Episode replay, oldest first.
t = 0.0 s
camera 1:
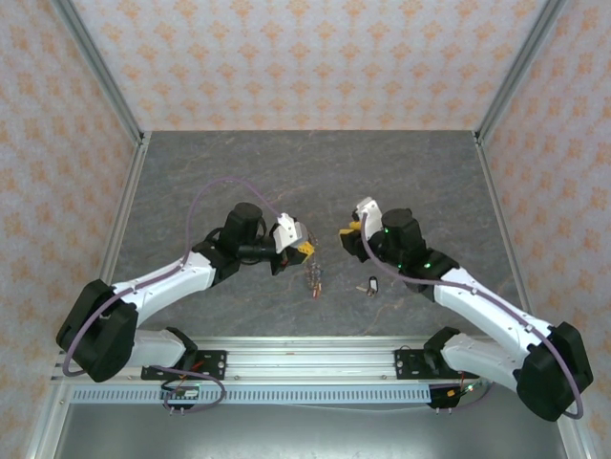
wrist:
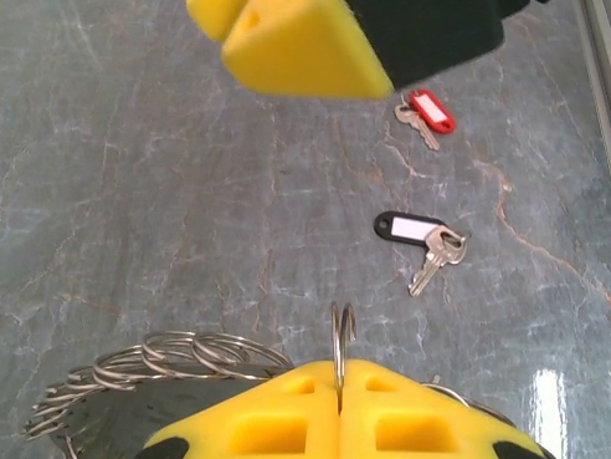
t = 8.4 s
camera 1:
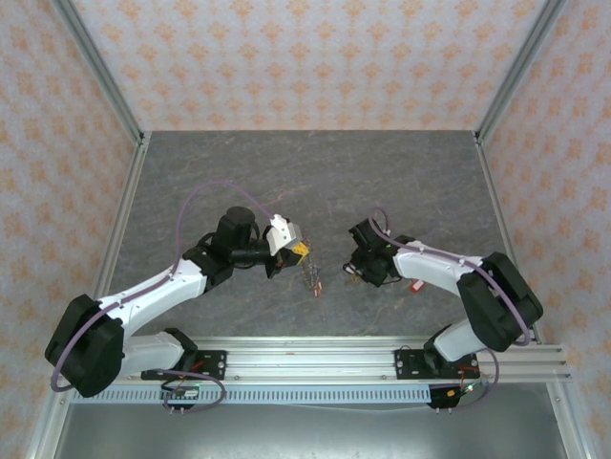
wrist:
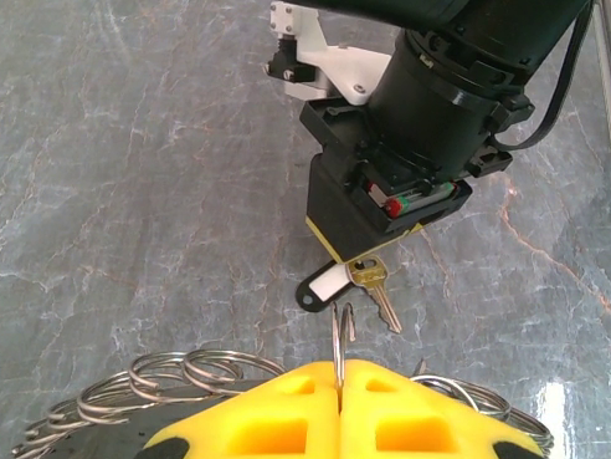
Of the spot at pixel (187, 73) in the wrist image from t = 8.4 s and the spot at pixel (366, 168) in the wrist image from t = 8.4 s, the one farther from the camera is the spot at pixel (187, 73) in the wrist image from t = 8.4 s.
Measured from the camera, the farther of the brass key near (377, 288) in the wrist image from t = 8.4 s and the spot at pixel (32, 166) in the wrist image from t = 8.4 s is the spot at pixel (32, 166) in the wrist image from t = 8.4 s.
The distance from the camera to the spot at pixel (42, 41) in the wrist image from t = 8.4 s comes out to 45.0 centimeters.
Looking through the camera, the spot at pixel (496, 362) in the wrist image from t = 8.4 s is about 26.8 centimeters away.
